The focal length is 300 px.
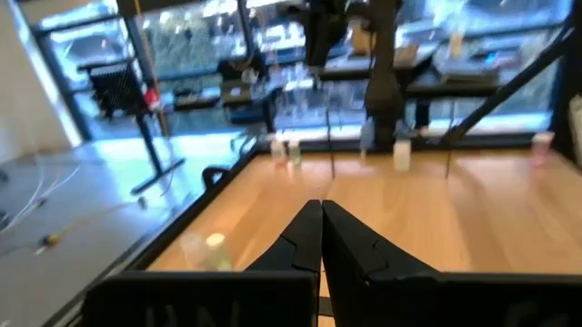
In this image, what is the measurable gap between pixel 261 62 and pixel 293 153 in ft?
6.98

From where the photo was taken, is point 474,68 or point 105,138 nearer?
point 474,68

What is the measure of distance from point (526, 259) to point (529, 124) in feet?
1.68

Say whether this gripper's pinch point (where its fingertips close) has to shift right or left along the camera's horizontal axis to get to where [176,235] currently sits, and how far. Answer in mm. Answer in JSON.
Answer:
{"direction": "left", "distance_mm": 228}

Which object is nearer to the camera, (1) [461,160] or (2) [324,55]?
(2) [324,55]

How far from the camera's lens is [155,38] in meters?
3.37

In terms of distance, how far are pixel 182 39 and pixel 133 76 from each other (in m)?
1.10

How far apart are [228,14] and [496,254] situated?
3436 mm

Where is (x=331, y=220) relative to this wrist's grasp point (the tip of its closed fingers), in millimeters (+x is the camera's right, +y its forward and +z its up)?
(1, -23, 3)

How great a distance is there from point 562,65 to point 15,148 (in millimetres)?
4946

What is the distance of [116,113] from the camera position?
8.333 feet

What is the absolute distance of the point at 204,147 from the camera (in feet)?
12.60

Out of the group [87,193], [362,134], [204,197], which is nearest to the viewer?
[204,197]

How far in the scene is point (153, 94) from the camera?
2620mm

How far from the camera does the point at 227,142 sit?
12.608 ft

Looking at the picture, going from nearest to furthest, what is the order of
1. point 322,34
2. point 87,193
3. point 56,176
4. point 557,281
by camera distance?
point 557,281
point 322,34
point 87,193
point 56,176

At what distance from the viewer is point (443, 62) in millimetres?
1275

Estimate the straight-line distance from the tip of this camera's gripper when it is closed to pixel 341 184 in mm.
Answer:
437

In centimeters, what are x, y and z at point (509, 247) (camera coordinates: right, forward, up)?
(30.0, 40.4, -11.2)

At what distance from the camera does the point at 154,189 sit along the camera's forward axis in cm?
288.6

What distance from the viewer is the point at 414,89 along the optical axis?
1122mm

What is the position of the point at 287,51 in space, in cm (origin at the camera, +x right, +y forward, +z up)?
(-5.9, 301.6, 118.7)

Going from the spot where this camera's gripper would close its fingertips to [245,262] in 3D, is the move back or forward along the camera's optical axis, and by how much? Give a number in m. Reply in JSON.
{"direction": "forward", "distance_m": 0.349}

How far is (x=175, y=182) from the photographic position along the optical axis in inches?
117.49

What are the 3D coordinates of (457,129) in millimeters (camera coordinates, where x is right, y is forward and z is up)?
(391, 696, 89)

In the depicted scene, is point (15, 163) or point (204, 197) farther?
point (15, 163)

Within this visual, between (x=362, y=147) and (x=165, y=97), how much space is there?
7.973 ft
